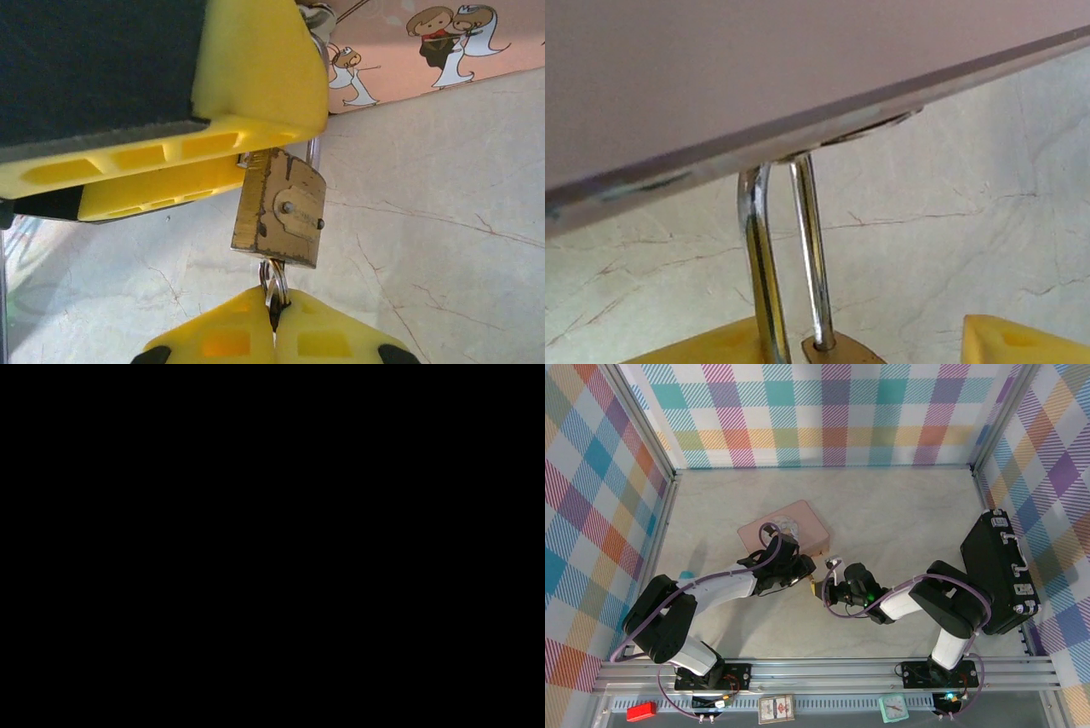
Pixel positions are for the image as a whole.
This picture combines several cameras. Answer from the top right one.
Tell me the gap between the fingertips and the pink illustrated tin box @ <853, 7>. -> ~2.7in
